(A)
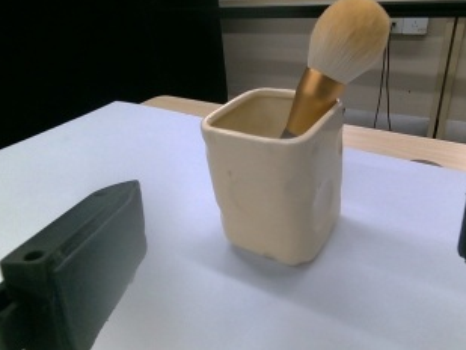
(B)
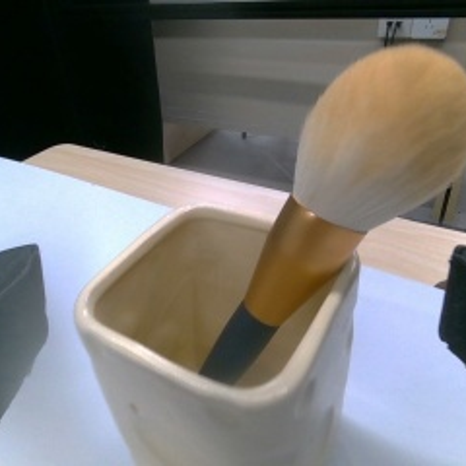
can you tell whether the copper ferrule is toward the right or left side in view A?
right

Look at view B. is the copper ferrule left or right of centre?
right

